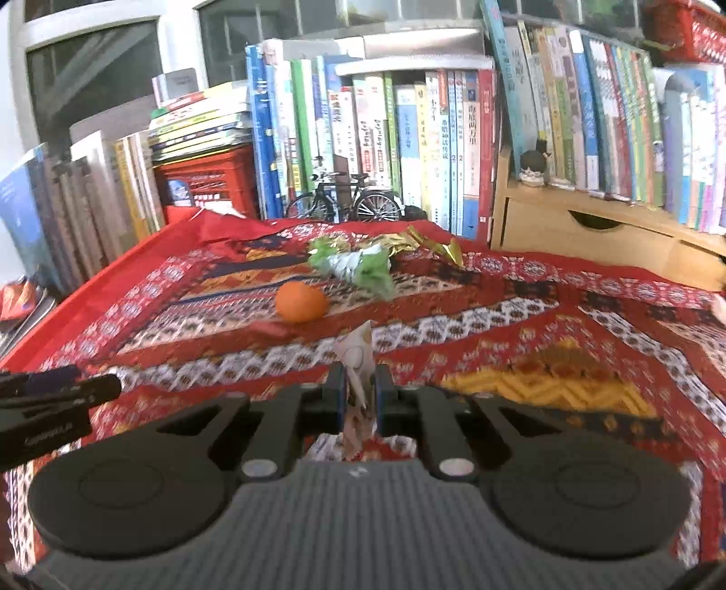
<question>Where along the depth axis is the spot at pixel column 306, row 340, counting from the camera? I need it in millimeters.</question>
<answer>~313 millimeters</answer>
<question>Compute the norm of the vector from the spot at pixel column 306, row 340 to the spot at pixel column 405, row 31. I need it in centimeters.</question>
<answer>~40.6 centimeters</answer>
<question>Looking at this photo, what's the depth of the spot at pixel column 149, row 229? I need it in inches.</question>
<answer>~21.6 inches</answer>
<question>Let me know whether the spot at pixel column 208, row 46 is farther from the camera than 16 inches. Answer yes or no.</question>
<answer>yes</answer>
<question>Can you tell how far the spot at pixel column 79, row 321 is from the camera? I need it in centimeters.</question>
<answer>~32.6 centimeters</answer>
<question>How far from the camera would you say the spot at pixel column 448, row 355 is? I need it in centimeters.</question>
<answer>~28.5 centimeters</answer>
